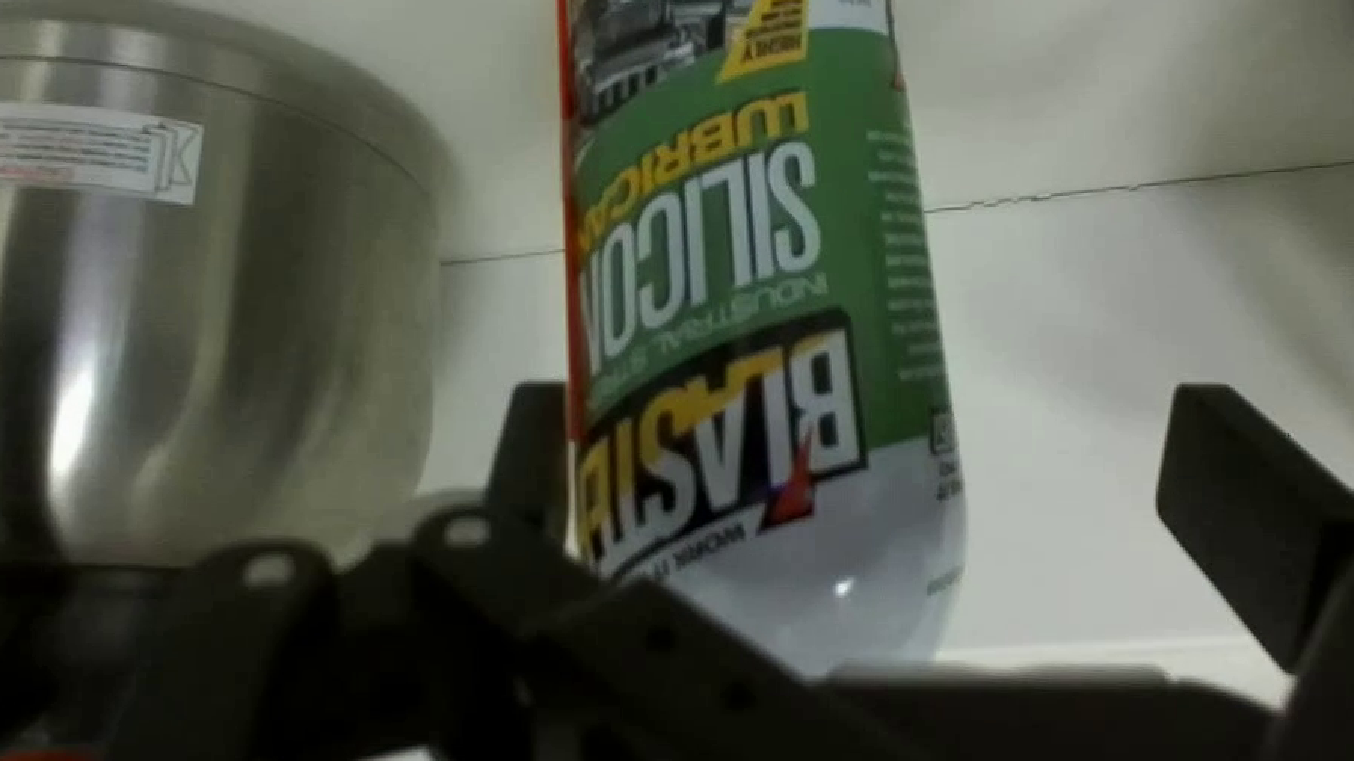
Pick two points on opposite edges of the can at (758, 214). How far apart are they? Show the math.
Physical size ≈ 6.1 cm
Opposite edges: (569, 220), (922, 210)
Size in pixels = sqrt((922 - 569)^2 + (220 - 210)^2) = 353 px
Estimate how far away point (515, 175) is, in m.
0.360
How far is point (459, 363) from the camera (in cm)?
41.3
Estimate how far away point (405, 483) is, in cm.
29.7
